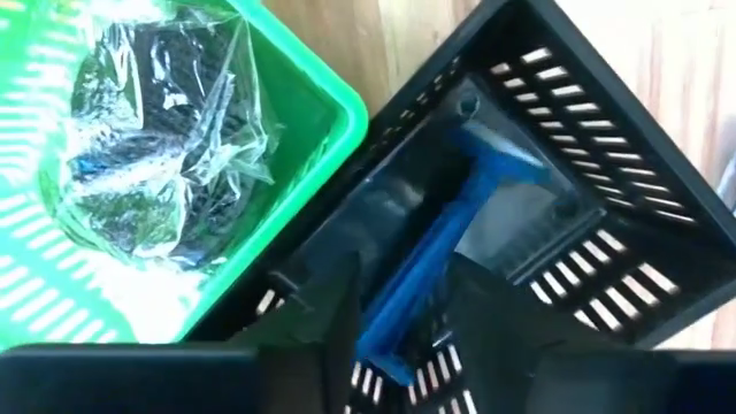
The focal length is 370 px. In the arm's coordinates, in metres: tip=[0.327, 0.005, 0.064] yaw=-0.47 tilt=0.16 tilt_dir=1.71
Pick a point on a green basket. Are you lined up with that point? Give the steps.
Green basket: at (334, 92)
Where the gripper would land: (406, 227)
Gap right in the picture: about -0.018 m
Gap up in the picture: about 0.051 m
Picture right, in the arm's axes = (cos(yaw), sin(yaw)) = (cos(-0.47), sin(-0.47)) = (0.892, -0.453)
Picture up, in the arm's axes = (-sin(yaw), cos(yaw)) = (0.453, 0.892)
Move = gap right * picture right + gap up * picture up = -0.018 * (0.892, -0.453) + 0.051 * (0.453, 0.892) = (0.007, 0.054) m
New position = tip + move = (0.327, 0.005) + (0.007, 0.054) = (0.334, 0.059) m
Length of the move = sqrt(0.007^2 + 0.054^2) = 0.054 m
Lined up (within 0.02 m)? 0.054 >= 0.02, so no
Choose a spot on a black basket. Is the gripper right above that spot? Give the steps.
Black basket: at (597, 151)
Where the gripper would land: (406, 227)
Gap right in the picture: about 0.062 m
Gap up in the picture: about 0.035 m
Picture right, in the arm's axes = (cos(yaw), sin(yaw)) = (cos(-0.47), sin(-0.47)) = (0.892, -0.453)
Picture up, in the arm's axes = (-sin(yaw), cos(yaw)) = (0.453, 0.892)
Move = gap right * picture right + gap up * picture up = 0.062 * (0.892, -0.453) + 0.035 * (0.453, 0.892) = (0.071, 0.003) m
New position = tip + move = (0.327, 0.005) + (0.071, 0.003) = (0.398, 0.008) m
Length of the move = sqrt(0.071^2 + 0.003^2) = 0.071 m
Lined up (within 0.02 m)? 0.071 >= 0.02, so no
